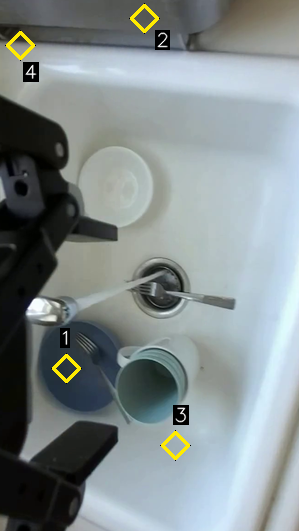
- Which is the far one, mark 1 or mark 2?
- mark 1
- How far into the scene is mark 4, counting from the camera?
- about 0.437 metres
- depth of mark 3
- about 0.572 metres
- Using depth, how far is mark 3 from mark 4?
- about 0.642 metres
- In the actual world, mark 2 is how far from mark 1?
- about 0.575 metres
